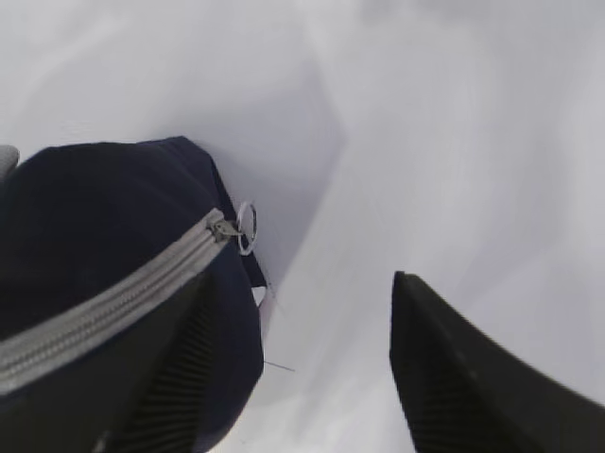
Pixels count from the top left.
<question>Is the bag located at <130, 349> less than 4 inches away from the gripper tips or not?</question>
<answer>Yes</answer>
